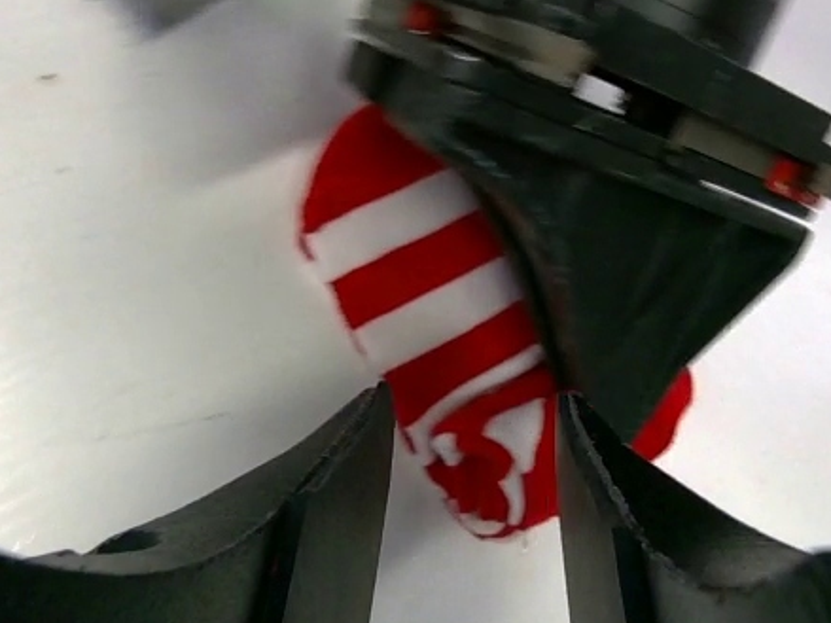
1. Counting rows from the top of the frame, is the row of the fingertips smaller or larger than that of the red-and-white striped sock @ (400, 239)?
Larger.
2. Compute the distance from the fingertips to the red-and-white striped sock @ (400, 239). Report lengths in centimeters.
Roughly 8.5 cm.
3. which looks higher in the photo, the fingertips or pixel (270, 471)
The fingertips.
